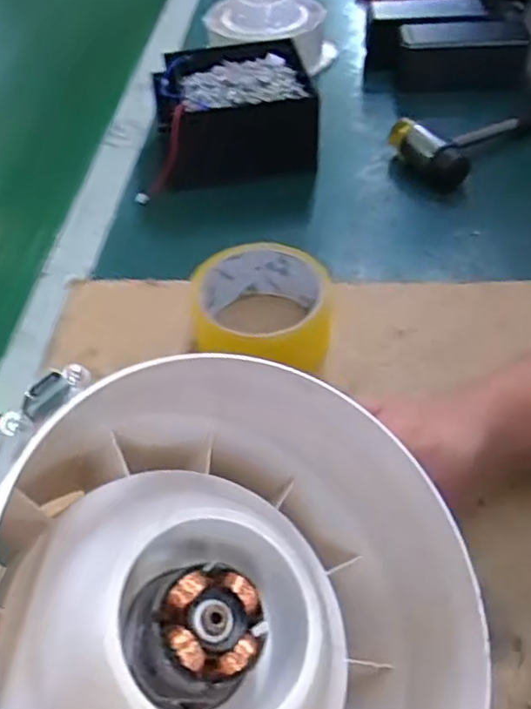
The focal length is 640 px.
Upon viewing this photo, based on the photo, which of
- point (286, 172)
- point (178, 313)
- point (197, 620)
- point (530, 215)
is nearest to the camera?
point (197, 620)

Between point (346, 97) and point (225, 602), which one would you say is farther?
point (346, 97)

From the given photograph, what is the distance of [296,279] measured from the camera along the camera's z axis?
0.44 metres

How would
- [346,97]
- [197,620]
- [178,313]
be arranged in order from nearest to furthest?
[197,620] < [178,313] < [346,97]

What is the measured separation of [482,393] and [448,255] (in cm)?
21.6

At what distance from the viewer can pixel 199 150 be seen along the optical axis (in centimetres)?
55.7

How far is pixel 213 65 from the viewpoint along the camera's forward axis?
0.60 meters

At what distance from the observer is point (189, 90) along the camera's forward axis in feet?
1.86

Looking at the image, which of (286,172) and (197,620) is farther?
(286,172)

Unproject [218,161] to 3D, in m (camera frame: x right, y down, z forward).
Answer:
(-0.041, -0.171, 0.567)

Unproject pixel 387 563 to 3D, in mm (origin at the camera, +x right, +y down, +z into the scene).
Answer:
(37, 63, 195)

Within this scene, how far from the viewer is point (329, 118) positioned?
619 millimetres

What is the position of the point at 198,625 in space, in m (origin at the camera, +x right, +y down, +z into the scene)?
(-0.016, 0.066, 0.157)

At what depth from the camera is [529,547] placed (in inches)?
13.14

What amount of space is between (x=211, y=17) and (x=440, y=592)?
2.299 ft

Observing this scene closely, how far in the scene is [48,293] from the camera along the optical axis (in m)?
0.49

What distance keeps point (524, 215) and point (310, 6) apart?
0.37 m

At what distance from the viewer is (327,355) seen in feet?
1.36

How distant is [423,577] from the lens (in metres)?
0.18

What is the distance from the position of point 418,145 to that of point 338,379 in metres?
0.26

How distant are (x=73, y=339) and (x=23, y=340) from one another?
4.5cm

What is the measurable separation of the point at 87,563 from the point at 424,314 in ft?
1.09

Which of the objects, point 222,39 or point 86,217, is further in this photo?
point 222,39
